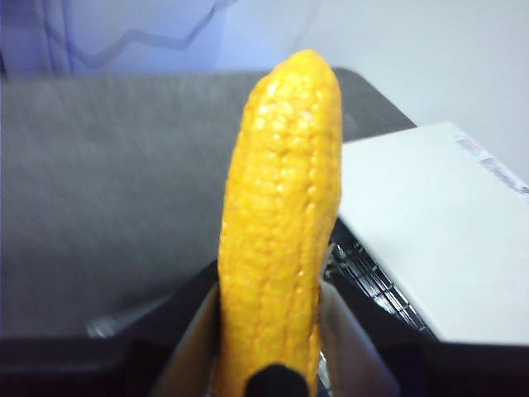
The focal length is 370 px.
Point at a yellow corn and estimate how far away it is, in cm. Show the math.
Location: (282, 215)
Opposite edges: (222, 218), (332, 231)
Size in the image = √((332 - 222)² + (231 - 218)²) = 111 px
Actual size ≈ 3.1 cm
Distance from the camera = focal length × actual size / size in the image = 370 × 3.1 / 111 = 10.3 cm
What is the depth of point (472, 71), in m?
0.60
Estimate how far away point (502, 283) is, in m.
0.24
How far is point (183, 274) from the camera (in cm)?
41.3
